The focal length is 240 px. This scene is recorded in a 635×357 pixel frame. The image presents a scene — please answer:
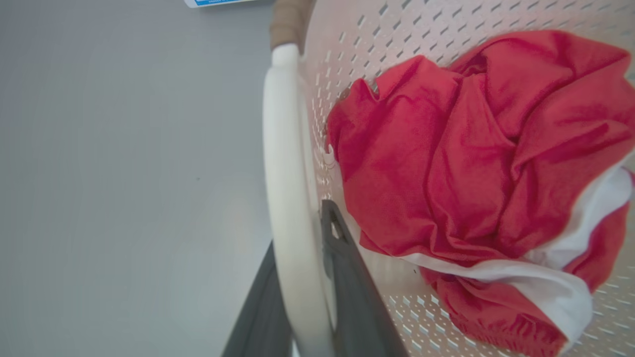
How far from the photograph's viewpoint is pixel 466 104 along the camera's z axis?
0.149 m

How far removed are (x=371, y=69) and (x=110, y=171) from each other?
24.3 centimetres

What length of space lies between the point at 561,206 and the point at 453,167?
0.059 meters

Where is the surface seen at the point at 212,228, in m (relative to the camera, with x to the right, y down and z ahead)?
(-0.093, 0.052, 0.217)

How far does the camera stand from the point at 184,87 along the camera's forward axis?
0.215 m

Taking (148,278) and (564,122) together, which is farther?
(148,278)

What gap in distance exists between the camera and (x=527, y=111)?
13.8 cm

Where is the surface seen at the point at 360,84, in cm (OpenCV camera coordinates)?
(3.0, -5.6, 15.4)

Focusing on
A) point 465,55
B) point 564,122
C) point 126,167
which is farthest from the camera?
point 126,167

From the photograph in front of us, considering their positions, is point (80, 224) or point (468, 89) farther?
point (80, 224)

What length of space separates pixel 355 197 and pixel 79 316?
29.2 cm

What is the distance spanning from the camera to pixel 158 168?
21.5 centimetres

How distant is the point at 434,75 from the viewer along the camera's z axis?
0.516ft

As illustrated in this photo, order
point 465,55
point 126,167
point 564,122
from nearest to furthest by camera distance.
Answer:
1. point 564,122
2. point 465,55
3. point 126,167

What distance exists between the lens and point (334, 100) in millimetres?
154

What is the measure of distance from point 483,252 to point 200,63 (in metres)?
0.269

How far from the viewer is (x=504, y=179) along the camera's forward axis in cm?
14.6

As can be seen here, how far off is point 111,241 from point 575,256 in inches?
13.80

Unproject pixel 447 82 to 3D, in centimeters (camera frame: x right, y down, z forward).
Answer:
(8.7, -5.8, 15.6)

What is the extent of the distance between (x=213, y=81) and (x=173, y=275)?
181 millimetres

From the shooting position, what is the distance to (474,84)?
14.7 centimetres

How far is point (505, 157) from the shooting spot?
0.476 ft

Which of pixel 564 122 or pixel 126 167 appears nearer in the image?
pixel 564 122
